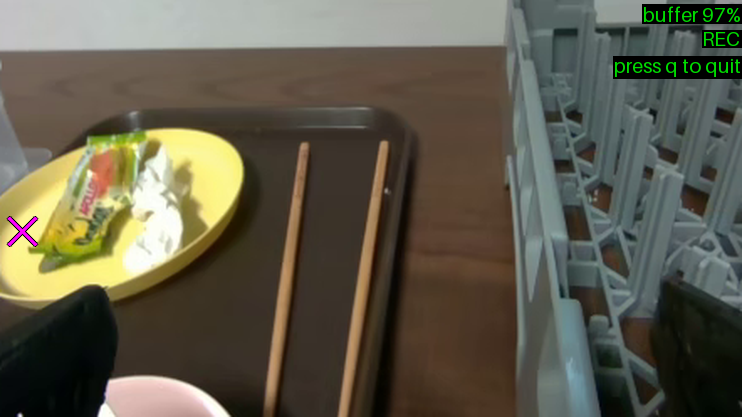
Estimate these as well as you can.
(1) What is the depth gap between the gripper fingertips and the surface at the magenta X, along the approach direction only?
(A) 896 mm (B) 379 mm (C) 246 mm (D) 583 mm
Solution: (C)
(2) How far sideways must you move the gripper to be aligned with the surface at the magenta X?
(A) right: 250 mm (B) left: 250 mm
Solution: (B)
